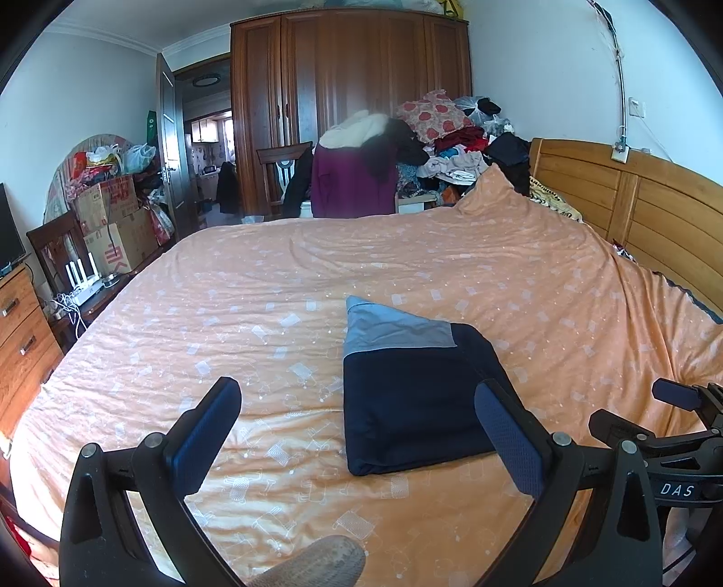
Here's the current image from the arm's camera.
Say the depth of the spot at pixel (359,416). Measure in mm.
363 mm
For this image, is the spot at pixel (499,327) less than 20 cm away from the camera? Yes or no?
no
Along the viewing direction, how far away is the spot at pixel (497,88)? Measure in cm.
139 cm
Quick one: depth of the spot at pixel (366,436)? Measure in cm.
33 cm
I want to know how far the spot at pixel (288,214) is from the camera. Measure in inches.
68 in
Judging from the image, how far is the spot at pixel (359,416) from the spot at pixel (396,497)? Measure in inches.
5 in
